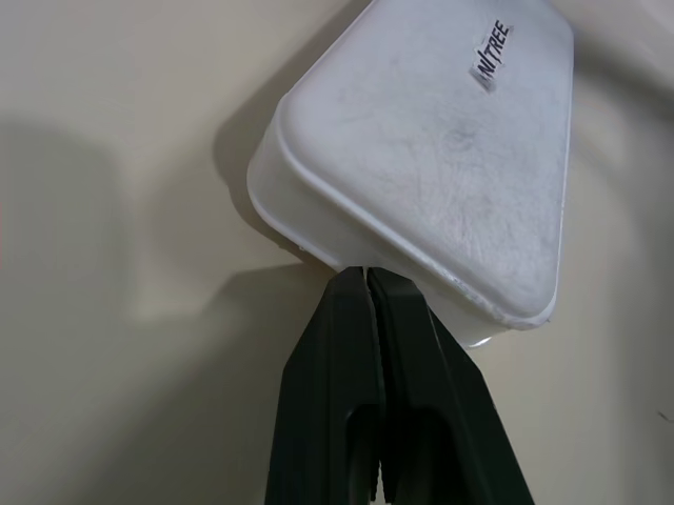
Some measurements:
[INFO] pixel [542, 66] depth (m): 0.154
[INFO] 3D distance between pixel [324, 80] and pixel [122, 316] (m): 0.073
[INFO] pixel [237, 257] observed depth (m): 0.110
[INFO] pixel [324, 80] range from camera (m): 0.099
[INFO] pixel [453, 128] to pixel [142, 284] straight line (m): 0.088
[INFO] depth at pixel [196, 298] (m): 0.102
[INFO] measured depth of pixel [453, 128] (m): 0.111
[INFO] depth to pixel [122, 316] (m): 0.095
